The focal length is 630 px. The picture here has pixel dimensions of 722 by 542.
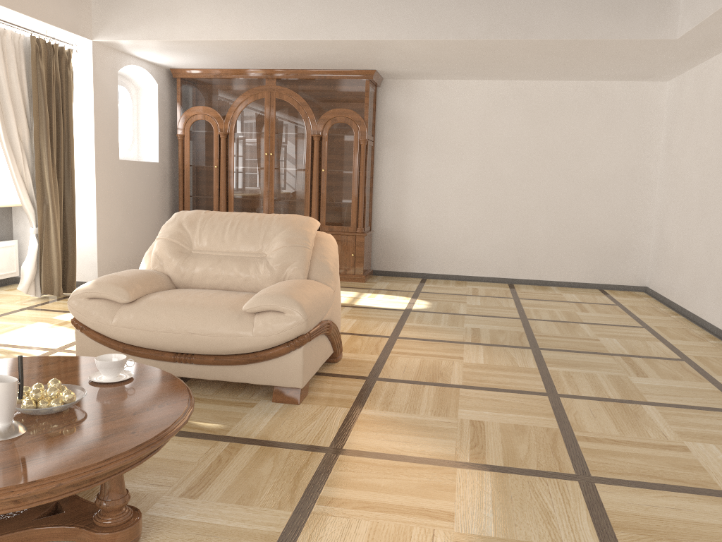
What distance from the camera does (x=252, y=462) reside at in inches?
97.3

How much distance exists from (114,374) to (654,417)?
254 cm

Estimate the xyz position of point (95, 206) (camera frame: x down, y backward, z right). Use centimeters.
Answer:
(-61, -593, -252)

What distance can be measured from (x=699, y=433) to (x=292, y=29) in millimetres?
4337

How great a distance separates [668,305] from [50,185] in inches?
231

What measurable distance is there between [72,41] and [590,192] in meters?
5.52

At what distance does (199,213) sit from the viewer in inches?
153

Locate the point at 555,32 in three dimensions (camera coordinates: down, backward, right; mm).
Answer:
(-1916, -5019, 1559)

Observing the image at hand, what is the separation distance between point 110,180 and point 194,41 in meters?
1.60

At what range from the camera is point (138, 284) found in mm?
3361

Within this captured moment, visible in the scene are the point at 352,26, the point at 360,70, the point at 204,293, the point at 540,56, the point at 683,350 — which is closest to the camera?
the point at 204,293

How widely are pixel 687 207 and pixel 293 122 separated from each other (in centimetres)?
410

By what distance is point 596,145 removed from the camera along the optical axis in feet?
22.8

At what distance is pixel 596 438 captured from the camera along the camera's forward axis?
2.83 meters

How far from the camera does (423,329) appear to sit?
15.8 ft

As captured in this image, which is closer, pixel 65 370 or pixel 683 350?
pixel 65 370

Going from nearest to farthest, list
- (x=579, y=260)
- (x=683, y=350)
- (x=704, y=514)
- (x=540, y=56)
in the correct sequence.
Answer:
(x=704, y=514), (x=683, y=350), (x=540, y=56), (x=579, y=260)

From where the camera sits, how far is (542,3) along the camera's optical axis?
5.01 meters

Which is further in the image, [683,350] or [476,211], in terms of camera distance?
[476,211]

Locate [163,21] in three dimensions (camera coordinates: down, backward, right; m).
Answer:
(-2.22, -5.57, -1.76)

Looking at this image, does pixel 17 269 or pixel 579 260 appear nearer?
pixel 17 269

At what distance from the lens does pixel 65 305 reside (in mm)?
5218

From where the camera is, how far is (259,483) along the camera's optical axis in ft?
7.57
